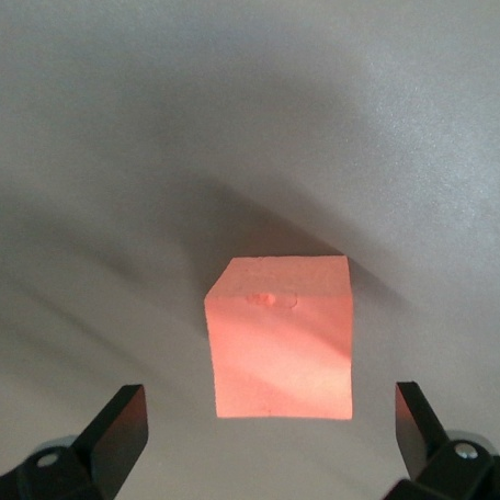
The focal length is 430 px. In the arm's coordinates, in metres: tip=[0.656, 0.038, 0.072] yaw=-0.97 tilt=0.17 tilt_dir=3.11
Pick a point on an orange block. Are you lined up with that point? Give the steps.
Orange block: pixel (279, 313)
Going straight down, the gripper lands at: (278, 367)
Gap right in the image ≈ 0.000 m
Gap up in the image ≈ 0.025 m
Image right, in the arm's axes = (cos(yaw), sin(yaw)) = (cos(-0.97), sin(-0.97)) = (0.565, -0.825)
Image up, in the arm's axes = (-sin(yaw), cos(yaw)) = (0.825, 0.565)
Move = gap right * image right + gap up * image up = 0.000 * (0.565, -0.825) + 0.025 * (0.825, 0.565) = (0.021, 0.014) m
Target = tip + move = (0.656, 0.038) + (0.021, 0.014) = (0.677, 0.052) m
Length of the move = sqrt(0.021^2 + 0.014^2) = 0.025 m
Lined up (within 0.02 m)? 0.025 >= 0.02, so no
